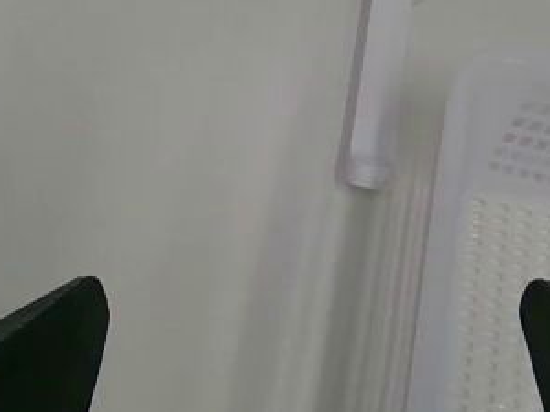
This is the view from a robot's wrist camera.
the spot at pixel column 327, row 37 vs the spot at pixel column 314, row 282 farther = spot at pixel column 327, row 37
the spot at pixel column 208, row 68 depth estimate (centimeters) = 47.8
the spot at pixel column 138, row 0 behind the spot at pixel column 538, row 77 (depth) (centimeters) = 10.9
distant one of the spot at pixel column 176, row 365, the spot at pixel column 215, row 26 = spot at pixel column 215, row 26
